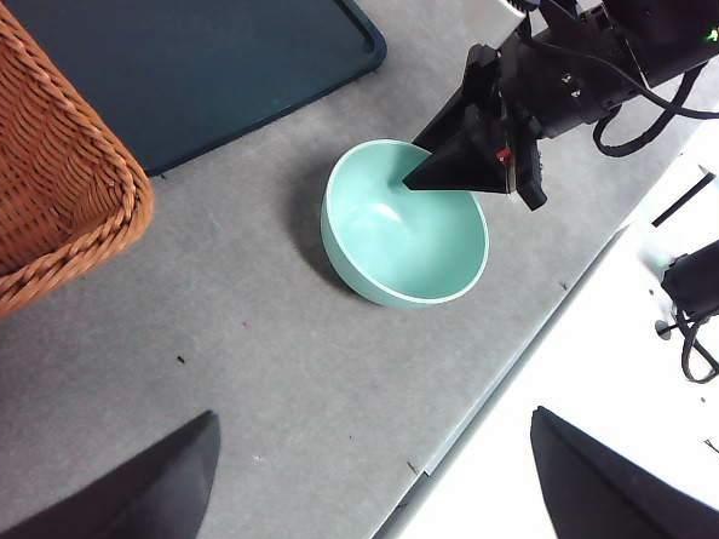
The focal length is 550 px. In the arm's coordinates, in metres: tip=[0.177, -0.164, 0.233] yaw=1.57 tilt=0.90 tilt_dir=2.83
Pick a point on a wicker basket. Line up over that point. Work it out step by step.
Wicker basket: pixel (65, 193)
Where the gripper would land: (237, 519)
Error right in the image ≈ -0.116 m
Error up in the image ≈ 0.159 m
Image right, in the arm's axes = (cos(yaw), sin(yaw)) = (cos(1.57), sin(1.57)) = (0.001, 1.000)
Image up, in the arm's axes = (-sin(yaw), cos(yaw)) = (-1.000, 0.001)
Move = error right × image right + error up × image up = -0.116 × (0.001, 1.000) + 0.159 × (-1.000, 0.001) = (-0.159, -0.116) m
Target = tip + move = (0.177, -0.164) + (-0.159, -0.116) = (0.018, -0.280) m
Length of the move = √((-0.159)² + (-0.116)²) = 0.197 m
Lined up before the move (within 0.02 m)? 0.197 ≥ 0.02, so no
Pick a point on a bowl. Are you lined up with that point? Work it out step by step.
Bowl: pixel (407, 247)
Where the gripper would land: (237, 519)
Error right in the image ≈ 0.102 m
Error up in the image ≈ 0.190 m
Image right, in the arm's axes = (cos(yaw), sin(yaw)) = (cos(1.57), sin(1.57)) = (0.001, 1.000)
Image up, in the arm's axes = (-sin(yaw), cos(yaw)) = (-1.000, 0.001)
Move = error right × image right + error up × image up = 0.102 × (0.001, 1.000) + 0.190 × (-1.000, 0.001) = (-0.190, 0.102) m
Target = tip + move = (0.177, -0.164) + (-0.190, 0.102) = (-0.013, -0.062) m
Length of the move = √((-0.190)² + 0.102²) = 0.216 m
Lined up (within 0.02 m)? 0.216 ≥ 0.02, so no
